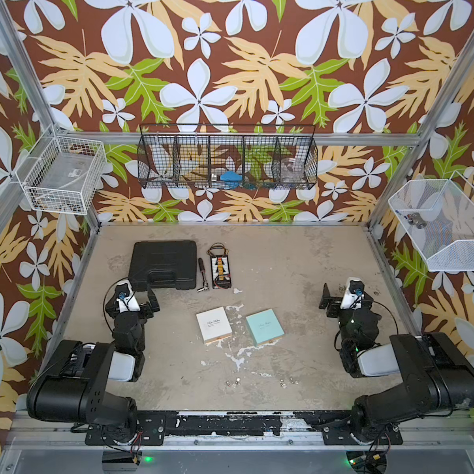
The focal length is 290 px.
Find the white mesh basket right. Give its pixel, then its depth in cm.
(453, 227), 83.3 cm
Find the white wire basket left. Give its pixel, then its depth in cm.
(61, 174), 86.1 cm
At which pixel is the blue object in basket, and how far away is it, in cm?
(232, 179), 96.5 cm
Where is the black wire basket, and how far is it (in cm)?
(175, 156), 98.4 cm
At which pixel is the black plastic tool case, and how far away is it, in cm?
(154, 264), 103.5 cm
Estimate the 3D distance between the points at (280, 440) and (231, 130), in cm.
91.4
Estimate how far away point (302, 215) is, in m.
1.244
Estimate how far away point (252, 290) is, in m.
1.042
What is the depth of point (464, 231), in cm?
79.0
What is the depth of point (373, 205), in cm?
119.9
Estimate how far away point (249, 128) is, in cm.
94.3
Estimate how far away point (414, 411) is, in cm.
50.2
